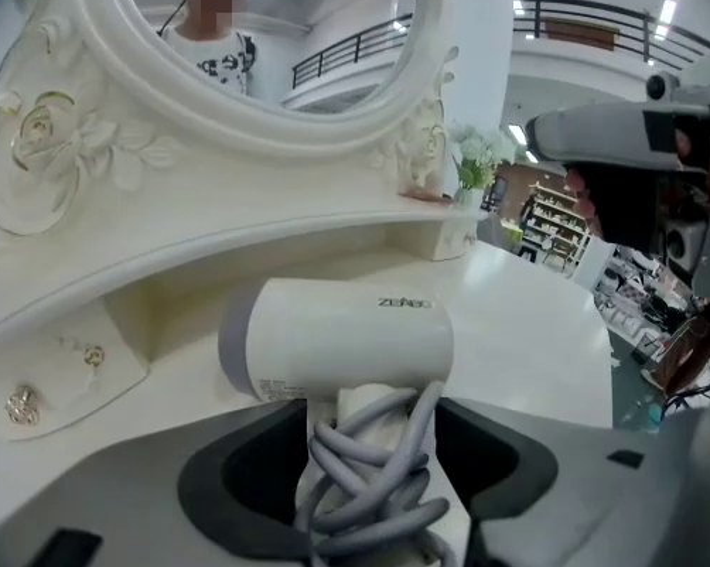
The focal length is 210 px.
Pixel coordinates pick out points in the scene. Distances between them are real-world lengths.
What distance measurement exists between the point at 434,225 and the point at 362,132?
6.97 inches

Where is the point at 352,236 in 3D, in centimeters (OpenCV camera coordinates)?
(-0.4, -7.3, 33.2)

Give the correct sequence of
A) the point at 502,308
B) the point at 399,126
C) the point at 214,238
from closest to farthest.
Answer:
the point at 214,238 < the point at 502,308 < the point at 399,126

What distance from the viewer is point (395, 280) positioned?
285mm

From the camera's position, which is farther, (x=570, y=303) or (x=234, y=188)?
(x=570, y=303)

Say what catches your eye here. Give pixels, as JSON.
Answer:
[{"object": "white plastic hair dryer", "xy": [341, 338]}]

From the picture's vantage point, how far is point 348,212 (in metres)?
0.196

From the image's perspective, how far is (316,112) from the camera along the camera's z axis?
0.221 m

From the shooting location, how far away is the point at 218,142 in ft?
0.567

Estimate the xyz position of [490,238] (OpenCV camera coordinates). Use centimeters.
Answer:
(65.8, -23.2, 92.4)

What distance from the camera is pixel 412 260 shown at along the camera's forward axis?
34.7cm

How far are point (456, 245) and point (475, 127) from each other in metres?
0.286

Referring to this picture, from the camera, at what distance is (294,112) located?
20.3 cm

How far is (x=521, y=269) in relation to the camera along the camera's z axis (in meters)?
0.385

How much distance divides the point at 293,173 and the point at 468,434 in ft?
0.947

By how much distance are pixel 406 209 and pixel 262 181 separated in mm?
174

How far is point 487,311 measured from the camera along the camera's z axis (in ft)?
0.763

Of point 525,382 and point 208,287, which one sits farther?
point 208,287
